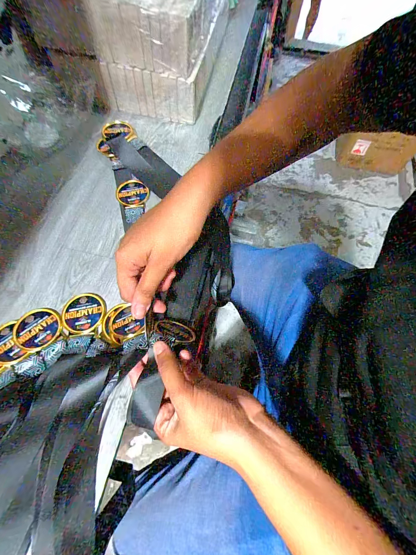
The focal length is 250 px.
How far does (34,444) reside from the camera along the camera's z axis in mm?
221

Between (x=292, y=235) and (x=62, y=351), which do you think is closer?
(x=62, y=351)

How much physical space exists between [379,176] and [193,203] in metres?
1.584

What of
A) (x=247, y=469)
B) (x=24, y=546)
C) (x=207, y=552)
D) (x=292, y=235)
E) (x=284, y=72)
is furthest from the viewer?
(x=284, y=72)

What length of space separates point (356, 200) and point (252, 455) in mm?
1503

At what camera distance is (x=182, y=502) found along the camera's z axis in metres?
0.363

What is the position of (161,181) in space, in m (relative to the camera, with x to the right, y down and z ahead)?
(-0.072, -0.148, 0.387)

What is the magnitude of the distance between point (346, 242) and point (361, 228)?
11.2 centimetres

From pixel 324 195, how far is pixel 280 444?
143.8 cm

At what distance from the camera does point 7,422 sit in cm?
22.6

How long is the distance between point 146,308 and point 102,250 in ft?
0.461

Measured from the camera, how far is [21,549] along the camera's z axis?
205 mm

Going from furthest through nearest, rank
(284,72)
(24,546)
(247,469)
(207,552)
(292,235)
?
(284,72) → (292,235) → (207,552) → (24,546) → (247,469)

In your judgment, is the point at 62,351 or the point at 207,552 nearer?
the point at 62,351

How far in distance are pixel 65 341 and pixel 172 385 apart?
149 millimetres

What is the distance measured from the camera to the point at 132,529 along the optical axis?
374 mm

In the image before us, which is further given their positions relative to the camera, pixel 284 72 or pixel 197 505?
pixel 284 72

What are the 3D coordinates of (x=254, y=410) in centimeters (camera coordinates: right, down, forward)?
(3.8, 10.9, 20.7)

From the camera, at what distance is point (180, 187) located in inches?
9.53

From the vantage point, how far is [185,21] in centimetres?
33.2

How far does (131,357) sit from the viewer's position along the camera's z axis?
23.8 centimetres

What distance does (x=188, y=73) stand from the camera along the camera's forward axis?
386 mm

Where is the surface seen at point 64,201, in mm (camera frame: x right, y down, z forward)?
(-212, -113, 373)
